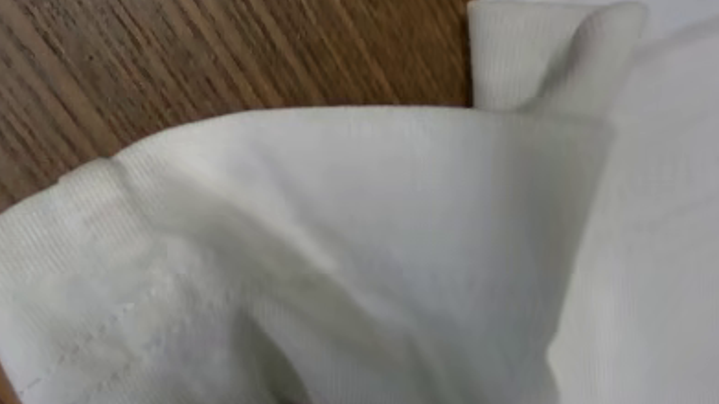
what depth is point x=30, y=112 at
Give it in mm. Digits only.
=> 80
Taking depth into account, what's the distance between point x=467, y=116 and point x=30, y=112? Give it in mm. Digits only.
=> 62
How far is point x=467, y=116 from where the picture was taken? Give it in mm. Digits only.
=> 88
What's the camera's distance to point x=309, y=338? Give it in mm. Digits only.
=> 89
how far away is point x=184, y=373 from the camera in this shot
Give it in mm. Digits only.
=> 84
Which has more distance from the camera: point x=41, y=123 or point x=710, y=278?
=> point x=710, y=278
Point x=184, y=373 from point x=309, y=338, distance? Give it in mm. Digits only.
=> 19
